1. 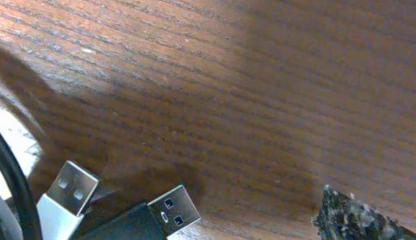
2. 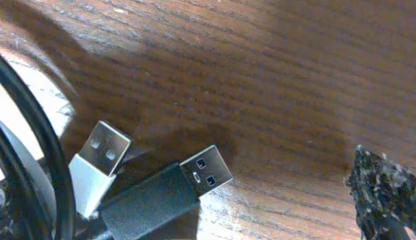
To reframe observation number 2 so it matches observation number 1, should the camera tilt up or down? up
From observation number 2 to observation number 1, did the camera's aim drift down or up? up
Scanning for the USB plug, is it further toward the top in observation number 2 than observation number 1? yes
